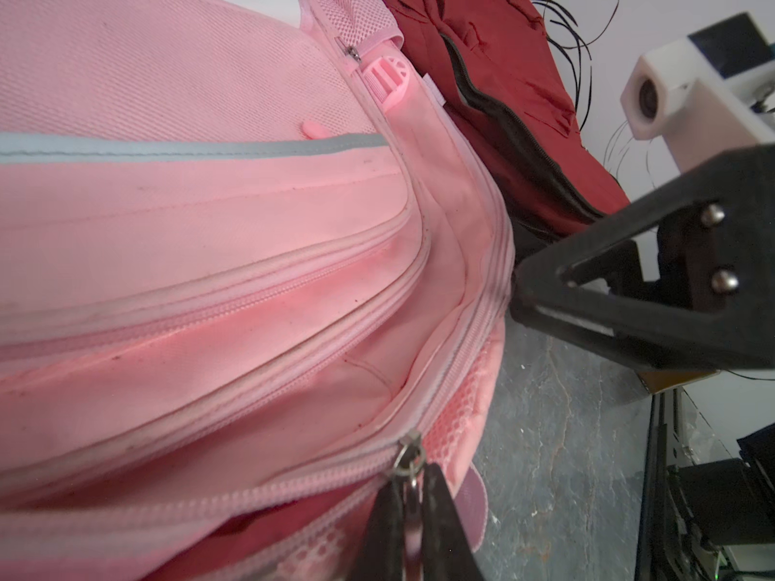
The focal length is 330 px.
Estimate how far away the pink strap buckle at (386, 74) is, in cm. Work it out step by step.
True span ≈ 3.2 cm
Edges: (376, 59), (402, 97)
Span in pixels = √((402 − 376)² + (97 − 59)²) = 46 px
Depth = focal length × true span / span in pixels = 330 × 3.2 / 46 = 23.0 cm
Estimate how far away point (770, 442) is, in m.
0.271
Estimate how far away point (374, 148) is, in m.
0.184
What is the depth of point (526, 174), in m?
0.259
